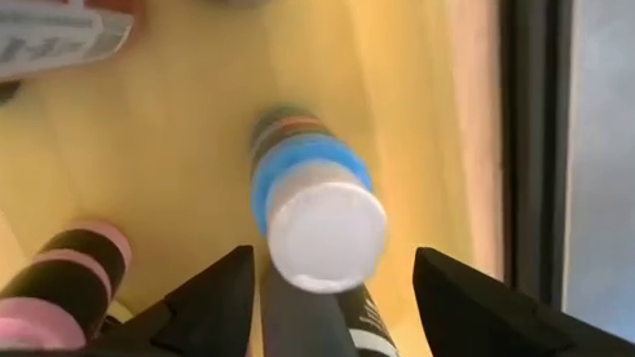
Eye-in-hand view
Can you tell how far the surface at (123, 136) is from the camera in cm? about 17.4 cm
Can you tell how far the surface at (347, 167) is from the camera in cm? about 10.2 cm
Can you tell how far the surface at (298, 64) is from the camera in cm? about 17.7 cm
Can you tell how far the surface at (607, 197) is from the camera in cm? about 22.0 cm
Can you tell how far the surface at (175, 212) is from the camera in cm? about 18.7 cm
Can you tell how far the surface at (360, 197) is from the camera in cm? about 8.9 cm
What is the depth value of the surface at (101, 303) in cm? about 14.4 cm
